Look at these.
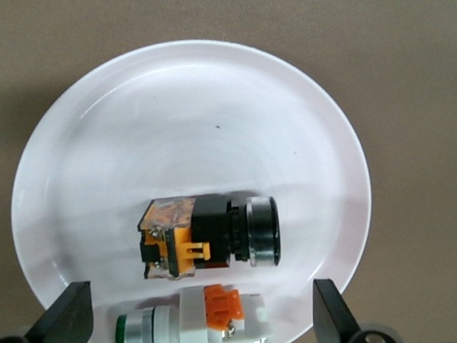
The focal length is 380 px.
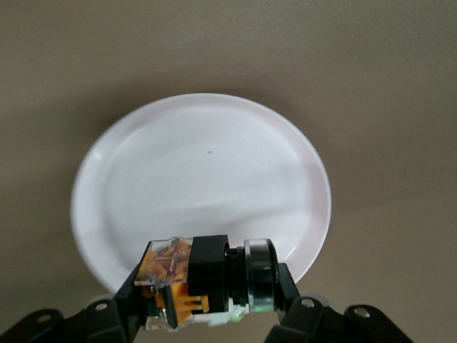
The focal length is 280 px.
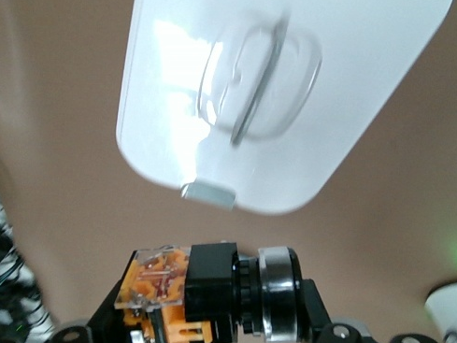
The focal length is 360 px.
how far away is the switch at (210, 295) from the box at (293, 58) about 242 millimetres
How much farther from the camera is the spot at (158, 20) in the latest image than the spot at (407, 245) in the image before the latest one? 48 millimetres
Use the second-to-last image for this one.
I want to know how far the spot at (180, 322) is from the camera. about 124 millimetres
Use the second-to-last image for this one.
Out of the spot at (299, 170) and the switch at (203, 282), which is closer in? the switch at (203, 282)
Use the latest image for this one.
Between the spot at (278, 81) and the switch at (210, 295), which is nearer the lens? the switch at (210, 295)
